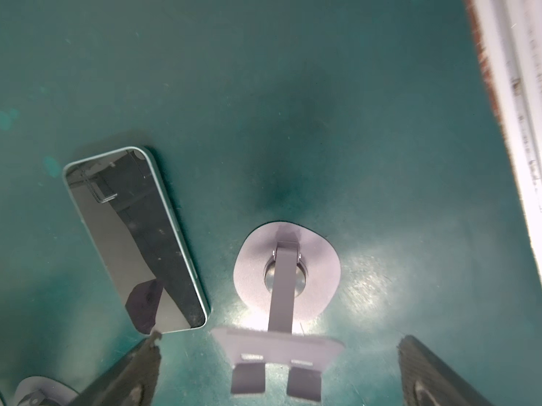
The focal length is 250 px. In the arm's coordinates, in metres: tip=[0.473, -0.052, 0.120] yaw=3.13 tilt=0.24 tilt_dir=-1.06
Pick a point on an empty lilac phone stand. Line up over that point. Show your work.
Empty lilac phone stand: at (286, 273)
Going straight down, the gripper lands at: (279, 335)
Error right in the picture ≈ -0.002 m
Error up in the picture ≈ -0.005 m (measured parallel to the ground, though from here the point appears above the landing spot)
Picture right, in the arm's axes = (cos(yaw), sin(yaw)) = (cos(3.13), sin(3.13)) = (-1.000, 0.012)
Picture up, in the arm's axes = (-sin(yaw), cos(yaw)) = (-0.012, -1.000)
Move = error right × picture right + error up × picture up = -0.002 × (-1.000, 0.012) + (-0.005) × (-0.012, -1.000) = (0.002, 0.005) m
New position = tip + move = (0.473, -0.052) + (0.002, 0.005) = (0.475, -0.047) m
Length of the move = √(0.002² + 0.005²) = 0.005 m
Already lined up (within 0.02 m)? 0.005 < 0.02, so yes
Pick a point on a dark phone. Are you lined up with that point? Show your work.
Dark phone: at (136, 239)
Going straight down, the gripper lands at: (279, 335)
Error right in the picture ≈ -0.122 m
Error up in the picture ≈ 0.004 m
Picture right, in the arm's axes = (cos(yaw), sin(yaw)) = (cos(3.13), sin(3.13)) = (-1.000, 0.012)
Picture up, in the arm's axes = (-sin(yaw), cos(yaw)) = (-0.012, -1.000)
Move = error right × picture right + error up × picture up = -0.122 × (-1.000, 0.012) + 0.004 × (-0.012, -1.000) = (0.122, -0.005) m
New position = tip + move = (0.473, -0.052) + (0.122, -0.005) = (0.595, -0.057) m
Length of the move = √(0.122² + (-0.005)²) = 0.122 m
Lined up (within 0.02 m)? 0.122 ≥ 0.02, so no
